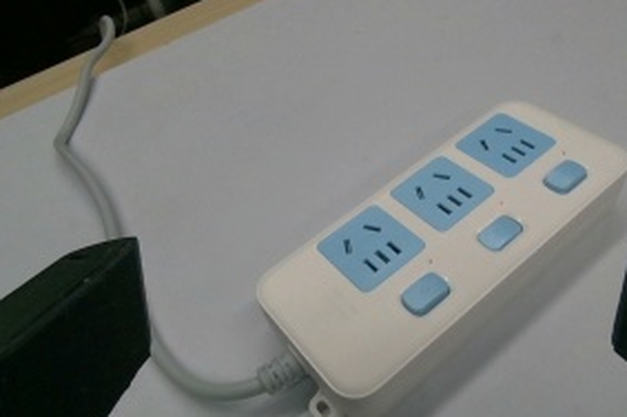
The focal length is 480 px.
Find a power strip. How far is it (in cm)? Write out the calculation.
Pixel: (453, 249)
Opposite edges: (393, 182), (492, 316)
Size in the image = √((492 - 393)² + (316 - 182)²) = 167 px
Physical size ≈ 7.3 cm
Distance = focal length · physical size / size in the image = 480 · 7.3 / 167 = 21.0 cm
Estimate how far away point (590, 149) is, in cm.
21.4
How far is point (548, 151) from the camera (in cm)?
21.7
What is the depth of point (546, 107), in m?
0.278
